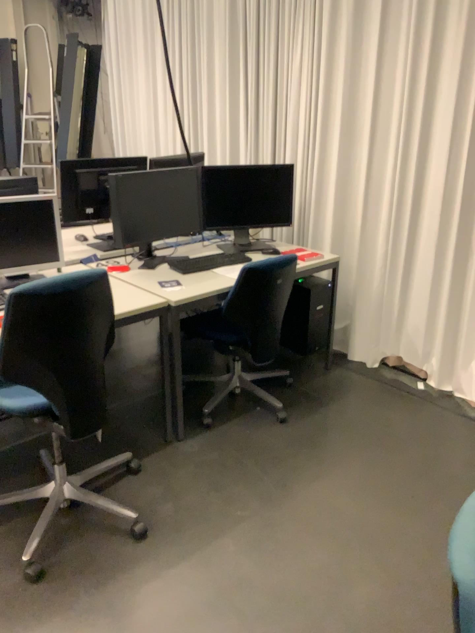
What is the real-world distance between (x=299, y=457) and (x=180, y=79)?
304 cm

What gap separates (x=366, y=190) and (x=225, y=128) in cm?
130

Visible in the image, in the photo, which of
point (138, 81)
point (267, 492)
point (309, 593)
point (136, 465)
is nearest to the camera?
point (309, 593)

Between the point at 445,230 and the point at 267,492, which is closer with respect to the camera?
the point at 267,492

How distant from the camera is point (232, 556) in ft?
6.23

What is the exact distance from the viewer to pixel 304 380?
3.17 metres

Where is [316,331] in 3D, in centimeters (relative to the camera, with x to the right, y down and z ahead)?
(48, 13, 318)

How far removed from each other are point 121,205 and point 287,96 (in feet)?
4.42

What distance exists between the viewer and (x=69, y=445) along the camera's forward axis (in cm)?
242

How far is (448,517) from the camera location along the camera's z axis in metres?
2.10

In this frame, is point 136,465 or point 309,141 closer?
point 136,465

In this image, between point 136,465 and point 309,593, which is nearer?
point 309,593

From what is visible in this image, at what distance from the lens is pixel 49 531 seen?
195 cm

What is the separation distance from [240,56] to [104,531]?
3.05m

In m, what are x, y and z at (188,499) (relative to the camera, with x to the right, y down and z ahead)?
(-0.20, 0.78, 2.18)

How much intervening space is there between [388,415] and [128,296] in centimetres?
151

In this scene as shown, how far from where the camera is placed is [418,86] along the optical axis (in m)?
2.71

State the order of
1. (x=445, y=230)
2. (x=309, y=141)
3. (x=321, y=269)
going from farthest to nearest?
(x=309, y=141), (x=321, y=269), (x=445, y=230)

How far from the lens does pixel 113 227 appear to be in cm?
274

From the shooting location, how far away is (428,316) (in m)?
2.98

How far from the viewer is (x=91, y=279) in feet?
5.68

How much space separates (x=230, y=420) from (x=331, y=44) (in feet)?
7.18

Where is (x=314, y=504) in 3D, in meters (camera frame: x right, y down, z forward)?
(0.32, 0.80, 2.17)
